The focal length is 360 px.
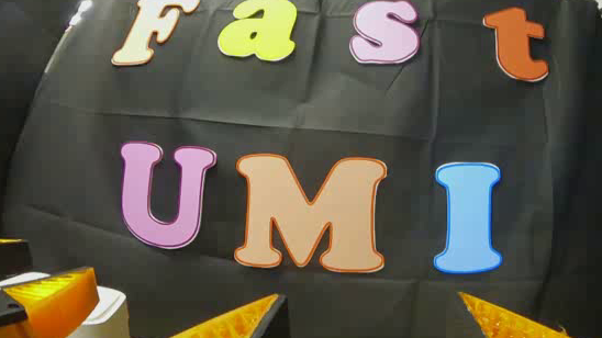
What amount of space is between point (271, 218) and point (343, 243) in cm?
17.5

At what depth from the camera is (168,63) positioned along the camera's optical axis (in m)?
1.005

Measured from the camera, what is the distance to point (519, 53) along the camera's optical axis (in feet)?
2.661

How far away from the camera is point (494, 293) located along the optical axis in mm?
679

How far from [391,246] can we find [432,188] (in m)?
0.174

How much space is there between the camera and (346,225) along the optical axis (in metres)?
0.789

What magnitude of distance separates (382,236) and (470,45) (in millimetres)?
618

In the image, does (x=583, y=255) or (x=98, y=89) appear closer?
(x=583, y=255)

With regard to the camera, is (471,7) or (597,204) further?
(471,7)

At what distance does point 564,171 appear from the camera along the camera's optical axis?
0.700 m

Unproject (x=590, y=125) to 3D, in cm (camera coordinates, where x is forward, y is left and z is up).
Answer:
(70.8, -73.6, 13.2)

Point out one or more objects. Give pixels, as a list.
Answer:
- bin (103, 326)

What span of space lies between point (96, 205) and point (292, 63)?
2.299ft

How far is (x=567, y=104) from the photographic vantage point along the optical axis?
73.4cm

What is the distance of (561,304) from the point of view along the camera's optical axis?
631mm

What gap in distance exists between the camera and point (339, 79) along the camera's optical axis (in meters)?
0.894

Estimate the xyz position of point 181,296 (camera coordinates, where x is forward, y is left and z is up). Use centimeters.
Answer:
(82.9, 31.4, -35.9)

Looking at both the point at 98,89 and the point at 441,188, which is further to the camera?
the point at 98,89
